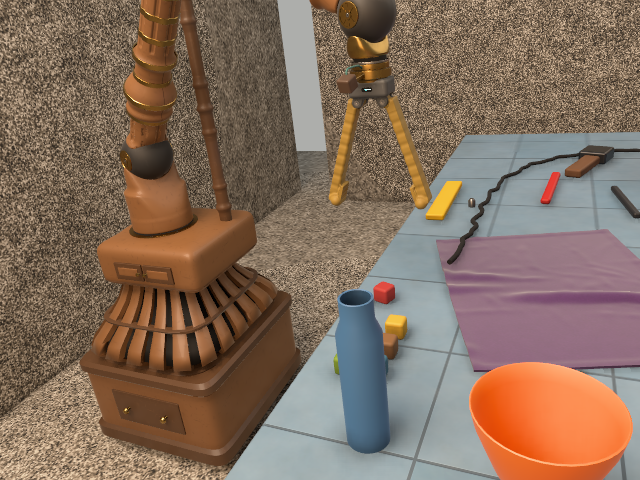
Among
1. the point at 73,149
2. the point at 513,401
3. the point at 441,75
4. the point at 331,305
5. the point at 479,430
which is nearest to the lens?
the point at 479,430

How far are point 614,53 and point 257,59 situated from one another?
83.32 inches

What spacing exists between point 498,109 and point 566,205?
1966 millimetres

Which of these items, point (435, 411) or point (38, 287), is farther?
point (38, 287)

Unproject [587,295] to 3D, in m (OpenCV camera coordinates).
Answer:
(0.493, 0.102, 0.977)

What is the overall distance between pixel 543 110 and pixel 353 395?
2.920m

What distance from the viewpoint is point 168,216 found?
1568mm

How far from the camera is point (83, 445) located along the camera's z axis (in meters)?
1.816

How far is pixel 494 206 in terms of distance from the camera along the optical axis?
1.476 m

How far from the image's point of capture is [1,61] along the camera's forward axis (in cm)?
192.2

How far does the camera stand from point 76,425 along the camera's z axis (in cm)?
191.6

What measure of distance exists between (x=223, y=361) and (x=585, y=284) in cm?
102.1

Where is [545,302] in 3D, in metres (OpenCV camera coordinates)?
(0.419, 0.116, 0.986)

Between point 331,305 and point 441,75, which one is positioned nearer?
point 331,305

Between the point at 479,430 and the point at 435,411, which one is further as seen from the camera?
the point at 435,411

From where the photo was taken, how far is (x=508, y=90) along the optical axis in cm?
315.1

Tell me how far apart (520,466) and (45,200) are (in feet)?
6.952

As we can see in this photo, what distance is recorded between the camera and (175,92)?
1434mm

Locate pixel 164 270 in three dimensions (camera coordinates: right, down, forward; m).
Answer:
(-0.437, 0.086, 1.493)

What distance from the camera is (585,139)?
2008 mm

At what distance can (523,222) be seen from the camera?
1352 millimetres

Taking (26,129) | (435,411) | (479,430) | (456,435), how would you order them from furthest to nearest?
(26,129)
(435,411)
(456,435)
(479,430)

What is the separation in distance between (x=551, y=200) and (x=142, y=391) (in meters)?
1.322
